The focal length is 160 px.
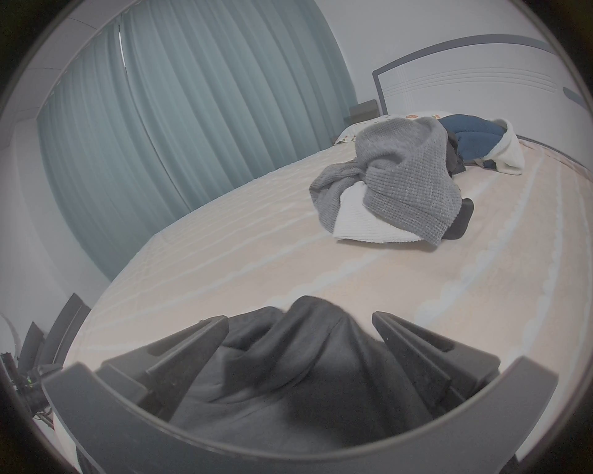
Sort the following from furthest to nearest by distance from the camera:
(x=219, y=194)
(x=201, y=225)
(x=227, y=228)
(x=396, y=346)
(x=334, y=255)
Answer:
(x=219, y=194)
(x=201, y=225)
(x=227, y=228)
(x=334, y=255)
(x=396, y=346)

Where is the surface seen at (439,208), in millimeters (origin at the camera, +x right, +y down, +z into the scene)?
(118, -24, 104)

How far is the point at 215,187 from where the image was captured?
1166mm

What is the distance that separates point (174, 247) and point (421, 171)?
24.89 inches

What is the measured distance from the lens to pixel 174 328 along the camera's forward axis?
0.536 ft

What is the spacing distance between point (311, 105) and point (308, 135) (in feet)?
0.826

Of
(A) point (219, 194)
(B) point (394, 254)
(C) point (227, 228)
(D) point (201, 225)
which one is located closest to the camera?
(B) point (394, 254)

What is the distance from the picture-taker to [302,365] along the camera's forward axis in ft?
0.283

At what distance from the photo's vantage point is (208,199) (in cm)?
119.1

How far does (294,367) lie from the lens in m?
0.086

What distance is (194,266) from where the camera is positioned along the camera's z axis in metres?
0.286

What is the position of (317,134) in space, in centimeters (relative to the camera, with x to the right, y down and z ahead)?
(17.7, -85.6, 118.9)

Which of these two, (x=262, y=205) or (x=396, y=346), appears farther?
(x=262, y=205)

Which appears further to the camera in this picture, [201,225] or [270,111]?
[270,111]

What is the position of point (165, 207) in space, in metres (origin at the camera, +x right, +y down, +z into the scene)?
(-1.120, -0.254, 1.131)

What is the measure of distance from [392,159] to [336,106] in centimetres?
145.6

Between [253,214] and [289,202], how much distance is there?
10.1 centimetres

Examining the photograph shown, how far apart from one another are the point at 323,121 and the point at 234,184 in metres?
0.904

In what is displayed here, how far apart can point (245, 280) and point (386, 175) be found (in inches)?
7.71

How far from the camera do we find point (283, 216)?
1.036 feet

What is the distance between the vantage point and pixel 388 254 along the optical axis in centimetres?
14.9

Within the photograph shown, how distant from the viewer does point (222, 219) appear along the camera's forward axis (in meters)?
0.481

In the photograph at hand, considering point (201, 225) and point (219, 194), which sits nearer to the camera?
point (201, 225)
